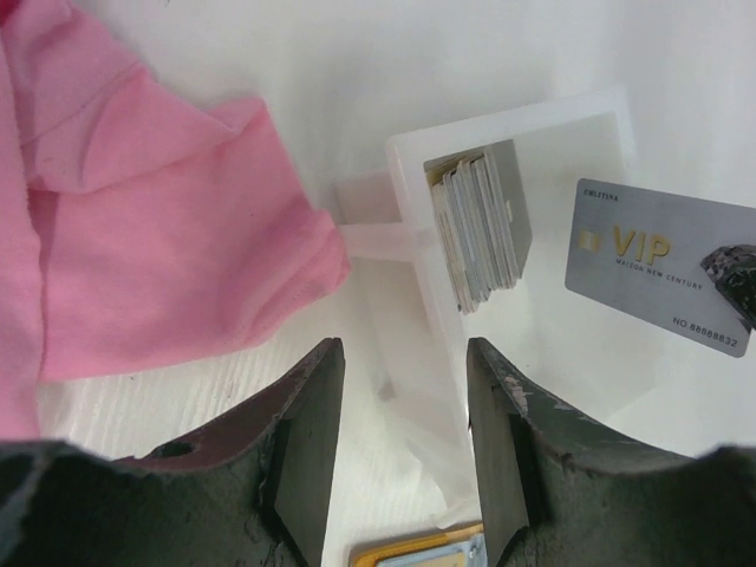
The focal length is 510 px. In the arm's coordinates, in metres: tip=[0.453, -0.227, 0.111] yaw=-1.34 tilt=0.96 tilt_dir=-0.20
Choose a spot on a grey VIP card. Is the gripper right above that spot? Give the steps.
Grey VIP card: pixel (655, 241)
Going straight down, the gripper lands at: (295, 317)
Gap right in the picture ≈ 0.110 m
Gap up in the picture ≈ 0.033 m
Picture right, in the arm's axes = (cos(yaw), sin(yaw)) = (cos(-1.34), sin(-1.34)) = (0.229, -0.973)
Picture up, in the arm's axes = (-sin(yaw), cos(yaw)) = (0.973, 0.229)
Move = gap right × picture right + gap up × picture up = 0.110 × (0.229, -0.973) + 0.033 × (0.973, 0.229) = (0.057, -0.099) m
Target = tip + move = (0.453, -0.227) + (0.057, -0.099) = (0.510, -0.326) m
Length of the move = √(0.057² + (-0.099)²) = 0.114 m
Lined up (within 0.02 m)? 0.114 ≥ 0.02, so no
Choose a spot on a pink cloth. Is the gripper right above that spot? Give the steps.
Pink cloth: pixel (119, 242)
Going straight down, the gripper lands at: (295, 317)
Gap right in the picture ≈ -0.070 m
Gap up in the picture ≈ 0.033 m
Picture right, in the arm's axes = (cos(yaw), sin(yaw)) = (cos(-1.34), sin(-1.34)) = (0.229, -0.973)
Picture up, in the arm's axes = (-sin(yaw), cos(yaw)) = (0.973, 0.229)
Move = gap right × picture right + gap up × picture up = -0.070 × (0.229, -0.973) + 0.033 × (0.973, 0.229) = (0.016, 0.076) m
Target = tip + move = (0.453, -0.227) + (0.016, 0.076) = (0.469, -0.151) m
Length of the move = √(0.016² + 0.076²) = 0.078 m
Lined up (within 0.02 m)? 0.078 ≥ 0.02, so no
